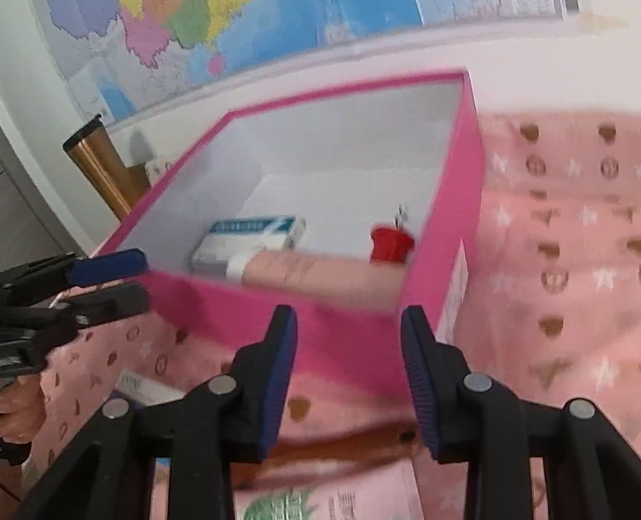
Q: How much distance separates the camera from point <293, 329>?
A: Depth: 0.111 metres.
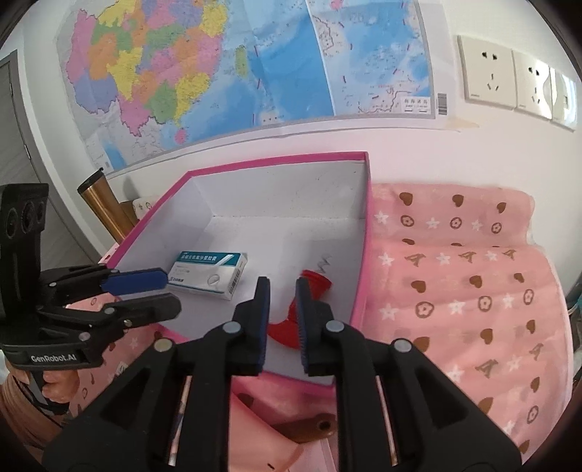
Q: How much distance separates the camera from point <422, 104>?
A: Depth: 0.197 metres.
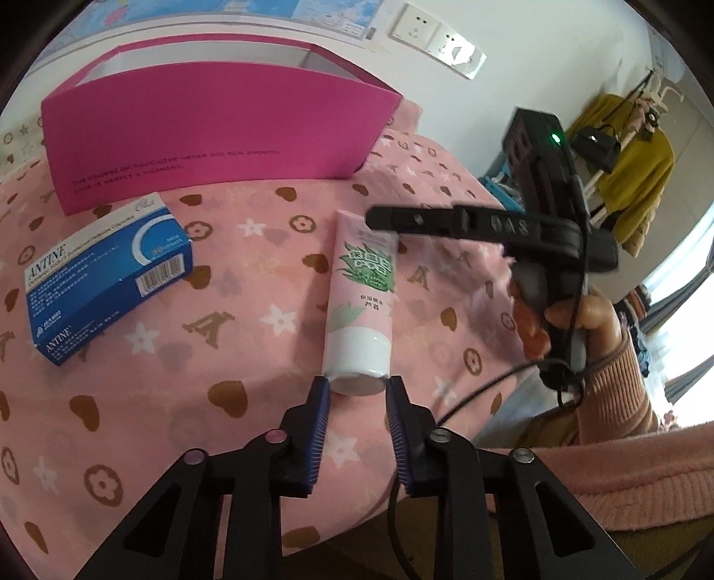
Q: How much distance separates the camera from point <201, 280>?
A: Depth: 0.140 metres.
